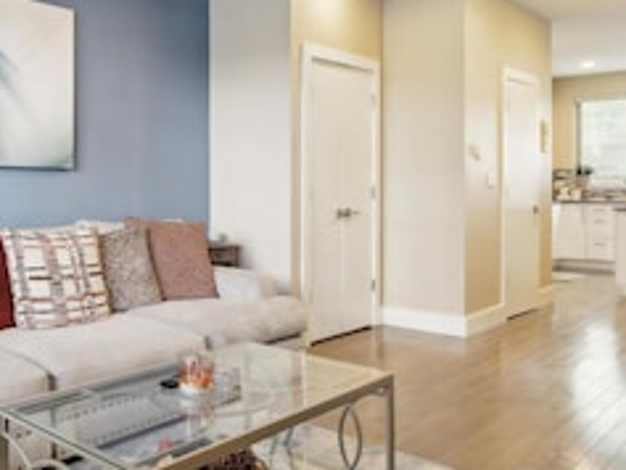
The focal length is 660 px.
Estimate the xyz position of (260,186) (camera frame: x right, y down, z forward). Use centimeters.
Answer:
(-40, -34, 449)

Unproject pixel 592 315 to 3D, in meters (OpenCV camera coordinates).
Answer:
(2.16, 0.63, 6.41)

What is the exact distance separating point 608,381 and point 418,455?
5.91 feet

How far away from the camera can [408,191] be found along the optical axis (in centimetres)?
545

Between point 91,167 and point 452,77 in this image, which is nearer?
point 91,167

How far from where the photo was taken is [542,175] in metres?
6.85

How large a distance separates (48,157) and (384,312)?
119 inches

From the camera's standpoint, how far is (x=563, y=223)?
9.73 metres

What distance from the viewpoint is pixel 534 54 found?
6560 millimetres

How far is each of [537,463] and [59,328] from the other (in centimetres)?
200

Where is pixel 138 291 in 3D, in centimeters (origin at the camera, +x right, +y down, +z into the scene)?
(-93, 30, 334)

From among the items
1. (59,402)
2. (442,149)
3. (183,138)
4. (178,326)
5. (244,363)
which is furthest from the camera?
(442,149)

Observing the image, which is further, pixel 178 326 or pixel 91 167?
pixel 91 167

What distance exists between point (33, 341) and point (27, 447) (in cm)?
45

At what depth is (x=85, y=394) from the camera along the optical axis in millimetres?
1993

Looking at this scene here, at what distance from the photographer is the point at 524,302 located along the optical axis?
6.38m

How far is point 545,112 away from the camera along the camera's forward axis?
22.4 ft

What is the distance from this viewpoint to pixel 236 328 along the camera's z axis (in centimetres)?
328

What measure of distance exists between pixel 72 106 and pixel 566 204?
7.55 meters

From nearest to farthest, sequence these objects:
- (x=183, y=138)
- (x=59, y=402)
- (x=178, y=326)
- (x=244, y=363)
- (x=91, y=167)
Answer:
(x=59, y=402) → (x=244, y=363) → (x=178, y=326) → (x=91, y=167) → (x=183, y=138)

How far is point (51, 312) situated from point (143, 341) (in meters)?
0.47

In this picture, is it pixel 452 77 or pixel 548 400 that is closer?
pixel 548 400

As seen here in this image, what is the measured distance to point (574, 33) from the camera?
766 cm
